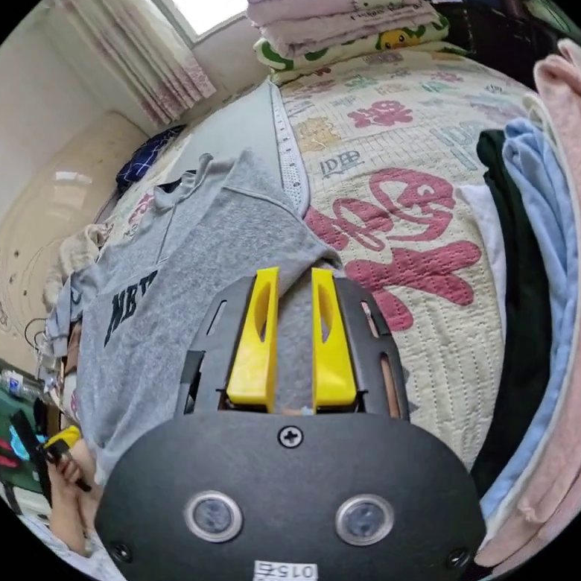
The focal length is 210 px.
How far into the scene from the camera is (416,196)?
0.251 metres

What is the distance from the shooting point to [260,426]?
4.9 cm

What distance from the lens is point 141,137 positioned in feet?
4.622

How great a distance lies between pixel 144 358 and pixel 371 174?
1.599 feet

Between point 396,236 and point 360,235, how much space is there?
0.050 metres

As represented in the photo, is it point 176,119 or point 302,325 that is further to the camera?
point 176,119

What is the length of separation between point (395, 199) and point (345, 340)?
274mm

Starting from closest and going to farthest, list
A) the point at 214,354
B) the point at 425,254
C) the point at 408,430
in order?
the point at 408,430 < the point at 214,354 < the point at 425,254

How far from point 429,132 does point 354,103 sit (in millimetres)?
275

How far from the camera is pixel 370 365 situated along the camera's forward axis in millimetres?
68

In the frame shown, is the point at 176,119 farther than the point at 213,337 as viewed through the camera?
Yes

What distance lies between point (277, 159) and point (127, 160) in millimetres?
1880

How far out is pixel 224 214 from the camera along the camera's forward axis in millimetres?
360

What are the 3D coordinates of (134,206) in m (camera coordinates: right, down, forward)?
(-0.751, -0.386, 0.791)

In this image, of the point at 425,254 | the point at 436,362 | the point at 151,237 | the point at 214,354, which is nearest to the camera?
the point at 214,354

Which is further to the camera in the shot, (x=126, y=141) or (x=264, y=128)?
(x=126, y=141)

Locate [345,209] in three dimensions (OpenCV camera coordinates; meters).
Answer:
(0.083, -0.121, 0.295)

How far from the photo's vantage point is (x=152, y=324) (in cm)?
31.9

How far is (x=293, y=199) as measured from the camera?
1.089ft

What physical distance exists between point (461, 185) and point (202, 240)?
44.1 centimetres

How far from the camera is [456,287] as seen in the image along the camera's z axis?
0.190 m

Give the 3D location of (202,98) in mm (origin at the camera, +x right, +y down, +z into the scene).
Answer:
(-755, -1584, 1206)

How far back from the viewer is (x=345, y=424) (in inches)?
1.91
